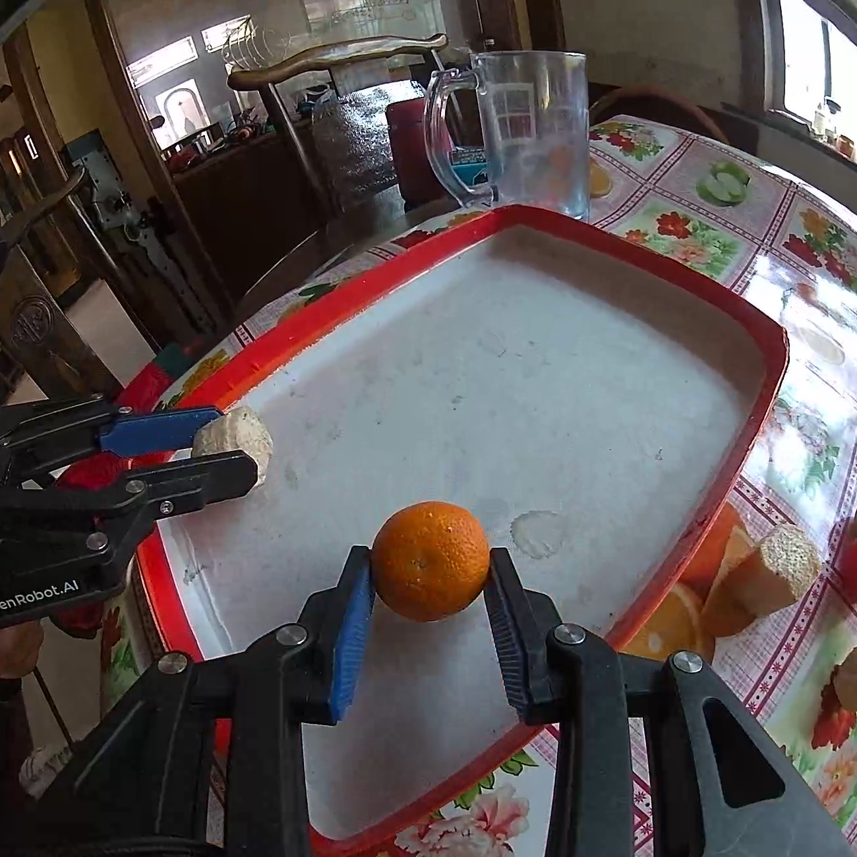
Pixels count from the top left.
If air were blown at the tray near <770, 369> from the photo's middle outward, which way would the tray near <770, 369> be pushed, left or right?
right
Would the centre of the photo get closer to the tray near <770, 369> if the tray near <770, 369> were nudged slightly leftward?
yes
